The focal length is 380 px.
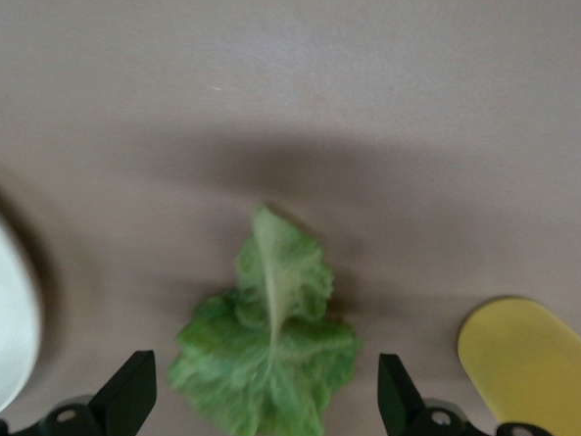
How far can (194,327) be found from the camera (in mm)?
240

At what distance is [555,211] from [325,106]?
14.8 centimetres

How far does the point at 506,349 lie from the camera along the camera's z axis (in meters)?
0.203

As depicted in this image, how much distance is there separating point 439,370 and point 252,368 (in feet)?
0.413

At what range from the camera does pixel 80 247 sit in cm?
23.7

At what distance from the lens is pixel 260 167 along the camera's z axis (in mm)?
220

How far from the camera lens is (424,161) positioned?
0.705 ft

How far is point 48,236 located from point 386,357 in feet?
0.699

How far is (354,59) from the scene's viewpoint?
7.97 inches

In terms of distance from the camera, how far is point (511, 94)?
8.02 inches

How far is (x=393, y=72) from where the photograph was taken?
20.3 centimetres

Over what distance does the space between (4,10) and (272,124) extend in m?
0.153

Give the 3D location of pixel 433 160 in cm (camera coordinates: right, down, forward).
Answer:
(8.1, -3.3, 21.5)

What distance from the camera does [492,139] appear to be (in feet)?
0.690

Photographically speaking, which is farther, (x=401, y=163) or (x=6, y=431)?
(x=401, y=163)

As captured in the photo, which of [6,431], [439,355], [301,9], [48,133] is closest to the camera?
[6,431]

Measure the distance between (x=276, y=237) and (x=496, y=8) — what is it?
0.544ft

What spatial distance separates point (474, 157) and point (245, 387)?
0.199m

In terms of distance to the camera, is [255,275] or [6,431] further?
[255,275]

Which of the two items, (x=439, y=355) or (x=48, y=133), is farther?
(x=439, y=355)

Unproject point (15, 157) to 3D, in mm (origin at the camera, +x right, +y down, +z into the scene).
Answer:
(-162, -36, 223)

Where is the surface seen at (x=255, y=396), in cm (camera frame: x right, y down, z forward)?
(-2.3, 11.7, 24.6)

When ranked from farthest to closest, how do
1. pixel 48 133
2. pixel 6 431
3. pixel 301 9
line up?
pixel 48 133
pixel 301 9
pixel 6 431
